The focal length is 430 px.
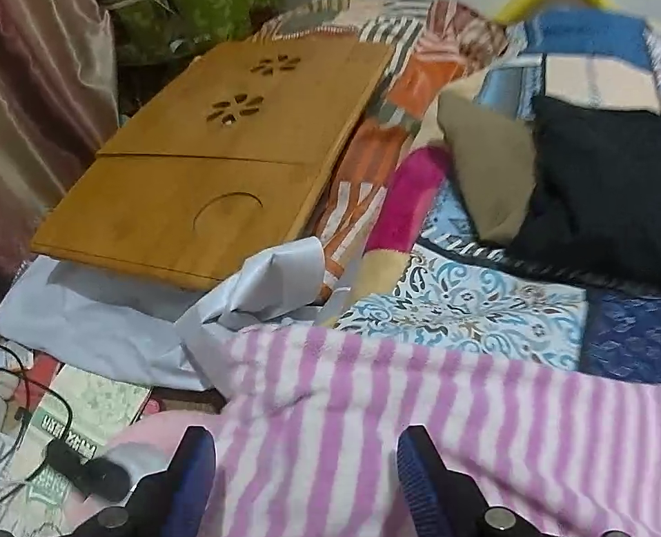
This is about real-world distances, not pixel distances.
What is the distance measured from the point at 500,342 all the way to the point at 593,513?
3.80 inches

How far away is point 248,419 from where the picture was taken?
14.6 centimetres

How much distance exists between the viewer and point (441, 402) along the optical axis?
5.87 inches

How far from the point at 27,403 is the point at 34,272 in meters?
0.210

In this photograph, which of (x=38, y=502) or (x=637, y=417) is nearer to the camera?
(x=637, y=417)

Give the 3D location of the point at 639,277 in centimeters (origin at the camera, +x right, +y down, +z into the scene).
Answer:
(19.9, -0.3, 22.1)

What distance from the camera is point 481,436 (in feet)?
0.460

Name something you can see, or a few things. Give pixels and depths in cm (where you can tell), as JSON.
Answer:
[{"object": "tray", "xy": [220, 161], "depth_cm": 44.7}, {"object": "pants", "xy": [512, 472], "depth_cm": 12.9}, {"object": "quilt", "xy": [478, 307]}]

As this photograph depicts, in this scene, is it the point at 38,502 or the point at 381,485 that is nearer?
the point at 381,485

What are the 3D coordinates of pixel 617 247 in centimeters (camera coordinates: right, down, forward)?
(18.0, -2.0, 22.3)

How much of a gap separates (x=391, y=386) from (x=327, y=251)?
251 mm

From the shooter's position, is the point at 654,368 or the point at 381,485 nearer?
the point at 381,485

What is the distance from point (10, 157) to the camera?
949 millimetres

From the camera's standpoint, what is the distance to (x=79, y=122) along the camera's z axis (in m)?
1.159

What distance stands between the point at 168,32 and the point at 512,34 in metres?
1.046

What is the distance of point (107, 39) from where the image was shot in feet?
3.718

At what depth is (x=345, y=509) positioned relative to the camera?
121mm

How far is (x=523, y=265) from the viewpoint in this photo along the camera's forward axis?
26.1cm
